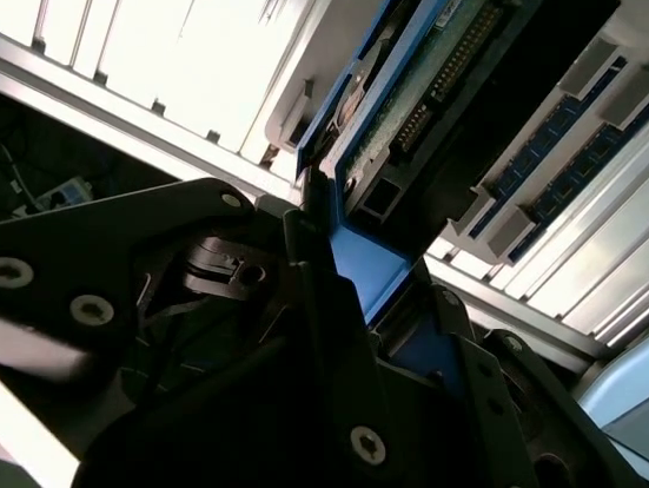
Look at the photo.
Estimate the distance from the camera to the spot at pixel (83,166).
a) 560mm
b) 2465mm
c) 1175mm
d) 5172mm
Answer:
c
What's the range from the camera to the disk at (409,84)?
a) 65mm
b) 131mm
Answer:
b
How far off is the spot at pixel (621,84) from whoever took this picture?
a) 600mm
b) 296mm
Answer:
b
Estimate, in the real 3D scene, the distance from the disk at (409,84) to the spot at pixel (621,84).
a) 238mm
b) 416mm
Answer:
a
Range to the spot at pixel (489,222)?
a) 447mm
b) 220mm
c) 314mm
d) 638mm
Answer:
c
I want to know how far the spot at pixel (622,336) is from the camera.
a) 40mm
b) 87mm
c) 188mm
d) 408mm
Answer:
d
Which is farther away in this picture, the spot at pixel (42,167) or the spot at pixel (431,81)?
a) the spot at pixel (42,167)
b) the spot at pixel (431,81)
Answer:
a
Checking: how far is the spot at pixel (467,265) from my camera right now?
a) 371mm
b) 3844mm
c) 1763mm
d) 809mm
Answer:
a
